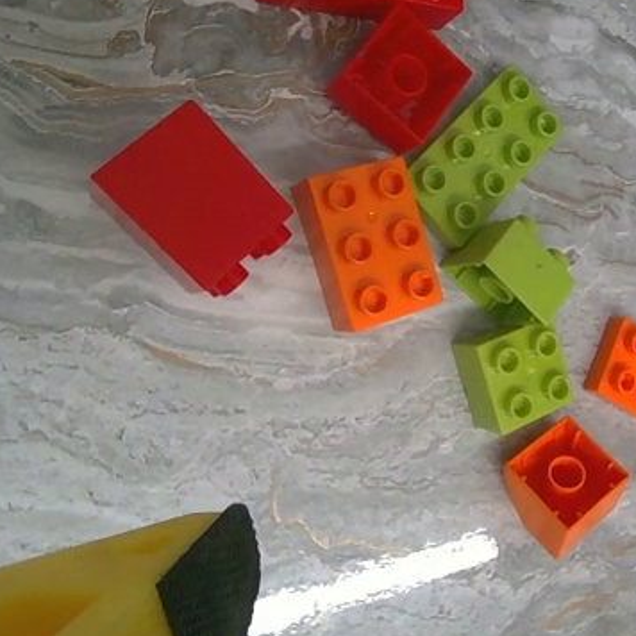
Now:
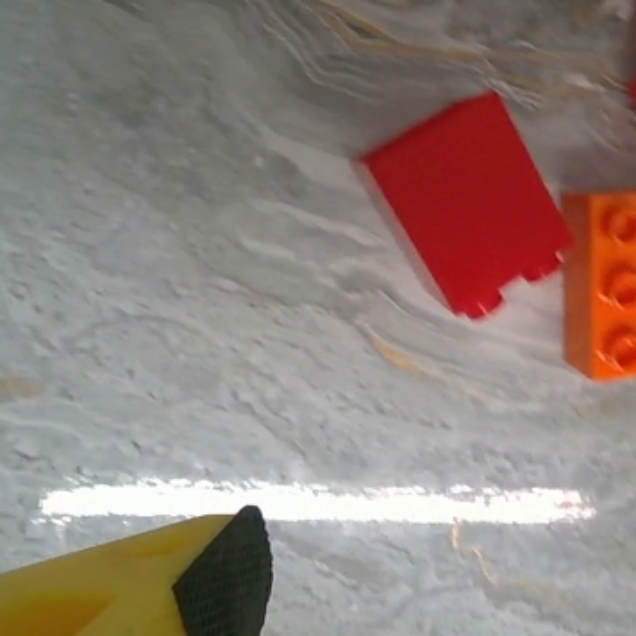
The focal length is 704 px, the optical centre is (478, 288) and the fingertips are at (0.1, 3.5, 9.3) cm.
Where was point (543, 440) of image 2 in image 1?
[335, 404]
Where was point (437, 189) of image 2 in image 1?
[160, 187]
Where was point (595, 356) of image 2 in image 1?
[350, 312]
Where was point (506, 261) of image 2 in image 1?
[241, 240]
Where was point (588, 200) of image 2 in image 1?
[308, 182]
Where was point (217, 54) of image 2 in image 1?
out of view
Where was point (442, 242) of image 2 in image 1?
[176, 230]
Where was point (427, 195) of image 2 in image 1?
[153, 194]
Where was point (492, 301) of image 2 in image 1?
[238, 276]
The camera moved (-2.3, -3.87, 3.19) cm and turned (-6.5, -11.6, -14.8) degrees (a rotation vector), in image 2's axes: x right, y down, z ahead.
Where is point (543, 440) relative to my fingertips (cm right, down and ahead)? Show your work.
Match in image 1: (335, 404)
Lens distortion: small
With the camera's turn undone = (335, 404) rotated by (6.5, 11.6, 14.8) degrees = (465, 301)
Disparity in y = 301 − 440 = -139 px
Pixels from centre = 301 − 288 = 13 px
Depth = (focal length × move down − pixels from centre × move ahead) / disparity = (704 × (-3.87) − 13 × 3.19) / (-139) = (-2724.48 − 41.47) / (-139) = -2765.95 / (-139) = 19.9 cm
Right of the camera = (x − centre x) × depth / focal length = (543 − 478) × 19.9 / 704 = 1.8 cm
Down from the camera = (y − centre y) × depth / focal length = (440 − 288) × 19.9 / 704 = 4.3 cm
From the fingertips = (right, down, depth) − fingertips = (1.8, 4.3, 19.9) − (0.1, 3.5, 9.3) = (1.7, 0.8, 10.6) cm
If I closed now, would that point be between the fingertips? no
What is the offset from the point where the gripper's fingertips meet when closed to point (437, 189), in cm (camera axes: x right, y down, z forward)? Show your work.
Match in image 1: (160, 187)
Lens distortion: small
With the camera's turn undone = (160, 187) rotated by (6.5, 11.6, 14.8) degrees = (356, 55)
Disparity in y = 55 − 189 = -134 px
Pixels from centre = 55 − 288 = -233 px
Depth = (focal length × move down − pixels from centre × move ahead) / disparity = (704 × (-3.87) − (-233) × 3.19) / (-134) = (-2724.48 − (-743.27)) / (-134) = -1981.21 / (-134) = 14.8 cm
Right of the camera = (x − centre x) × depth / focal length = (437 − 478) × 14.8 / 704 = -0.9 cm
Down from the camera = (y − centre y) × depth / focal length = (189 − 288) × 14.8 / 704 = -2.1 cm
From the fingertips = (right, down, depth) − fingertips = (-0.9, -2.1, 14.8) − (0.1, 3.5, 9.3) = (-1.0, -5.6, 5.5) cm
If I closed now, would that point be between the fingertips? no
